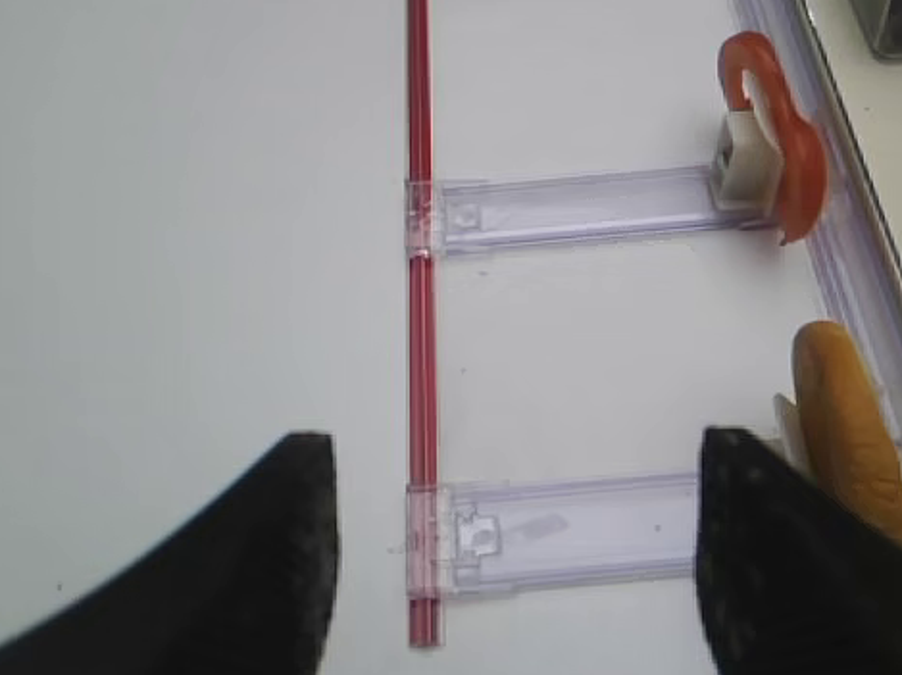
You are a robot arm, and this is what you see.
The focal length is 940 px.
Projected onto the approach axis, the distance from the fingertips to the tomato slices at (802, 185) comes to 9.2 in.
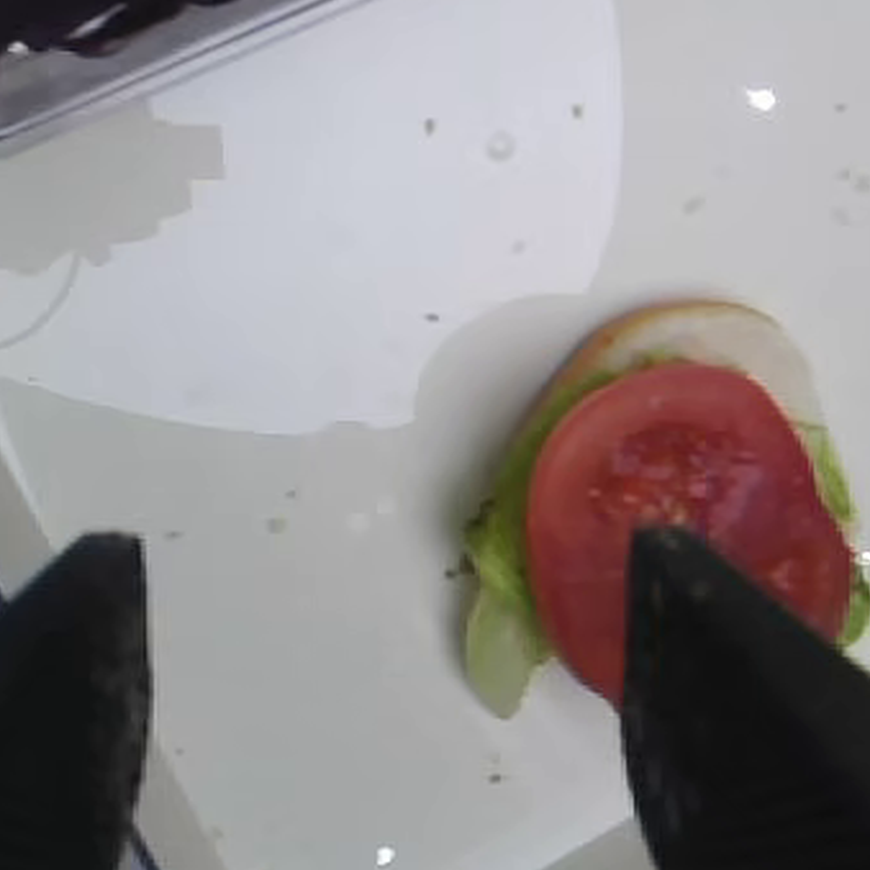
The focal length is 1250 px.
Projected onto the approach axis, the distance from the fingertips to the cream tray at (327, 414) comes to 5.3 in.
